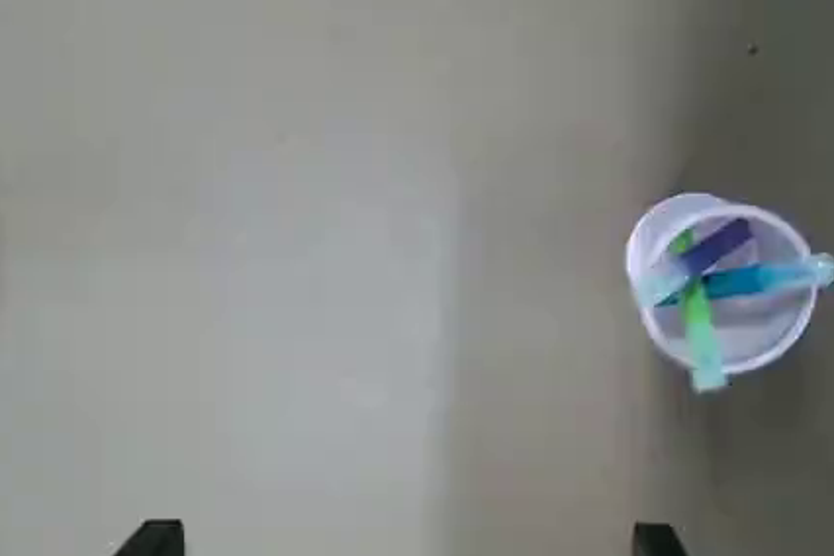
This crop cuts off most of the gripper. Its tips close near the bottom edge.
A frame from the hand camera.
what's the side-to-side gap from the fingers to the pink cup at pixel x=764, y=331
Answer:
Right by 17.5 centimetres
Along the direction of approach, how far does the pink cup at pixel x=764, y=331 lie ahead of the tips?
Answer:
About 26.6 centimetres
